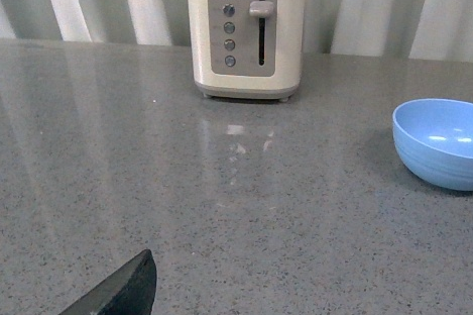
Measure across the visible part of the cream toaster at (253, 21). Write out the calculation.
Real size: about 14.1 cm
Edges: (190, 20), (303, 23)
Apparent size = sqrt((303 - 190)^2 + (23 - 20)^2) = 113 px
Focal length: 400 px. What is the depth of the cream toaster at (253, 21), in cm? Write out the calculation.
Distance = focal length * real size / apparent size = 400 * 14.1 / 113 = 49.9 cm
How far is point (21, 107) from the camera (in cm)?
52.8
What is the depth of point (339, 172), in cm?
41.5
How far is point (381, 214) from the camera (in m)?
0.36
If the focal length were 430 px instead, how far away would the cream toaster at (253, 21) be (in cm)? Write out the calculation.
Distance = focal length * real size / apparent size = 430 * 14.1 / 113 = 53.7 cm
